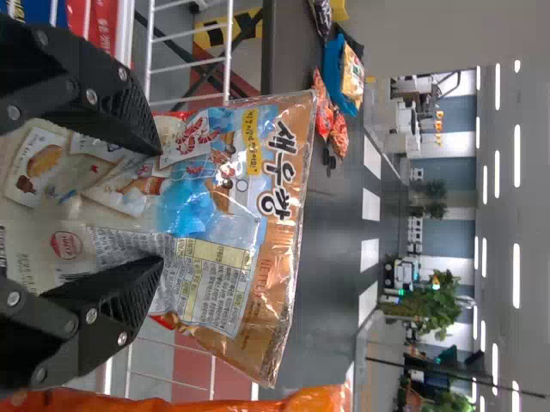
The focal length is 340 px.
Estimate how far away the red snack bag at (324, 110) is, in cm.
124.1
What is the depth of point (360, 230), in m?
5.653
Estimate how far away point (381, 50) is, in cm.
169.0
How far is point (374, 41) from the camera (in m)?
1.617
